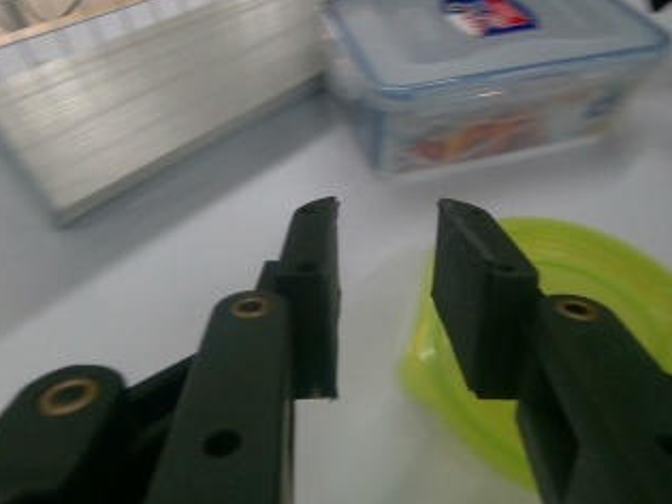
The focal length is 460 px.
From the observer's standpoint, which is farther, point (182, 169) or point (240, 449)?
point (182, 169)

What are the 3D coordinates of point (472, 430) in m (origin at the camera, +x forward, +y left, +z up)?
(0.190, -0.057, -0.074)

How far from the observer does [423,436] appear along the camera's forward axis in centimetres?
19.0

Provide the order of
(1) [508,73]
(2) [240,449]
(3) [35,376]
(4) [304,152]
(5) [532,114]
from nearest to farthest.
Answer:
(2) [240,449] → (3) [35,376] → (1) [508,73] → (5) [532,114] → (4) [304,152]

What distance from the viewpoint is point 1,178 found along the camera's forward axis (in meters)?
0.288

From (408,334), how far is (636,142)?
23.3 cm

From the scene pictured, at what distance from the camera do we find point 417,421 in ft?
0.634

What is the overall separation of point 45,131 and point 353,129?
194mm

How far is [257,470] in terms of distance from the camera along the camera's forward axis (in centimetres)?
4.8

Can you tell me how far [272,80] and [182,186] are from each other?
4.25 inches

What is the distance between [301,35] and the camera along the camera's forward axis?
377 mm

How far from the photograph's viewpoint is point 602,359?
0.205ft

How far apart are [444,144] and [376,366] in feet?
0.456

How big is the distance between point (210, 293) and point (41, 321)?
78 millimetres

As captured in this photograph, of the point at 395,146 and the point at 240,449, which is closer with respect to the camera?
the point at 240,449

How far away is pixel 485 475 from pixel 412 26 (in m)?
0.238

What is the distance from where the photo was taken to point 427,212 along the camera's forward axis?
0.272m

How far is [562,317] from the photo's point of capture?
0.238ft

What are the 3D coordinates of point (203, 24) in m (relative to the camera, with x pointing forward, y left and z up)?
(0.391, 0.111, 0.192)

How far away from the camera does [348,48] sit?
25.6cm

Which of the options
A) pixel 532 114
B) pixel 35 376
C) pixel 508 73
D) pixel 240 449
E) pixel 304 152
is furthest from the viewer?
pixel 304 152

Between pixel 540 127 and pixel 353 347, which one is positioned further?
pixel 540 127

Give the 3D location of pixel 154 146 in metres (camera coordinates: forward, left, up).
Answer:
(0.285, 0.110, 0.065)
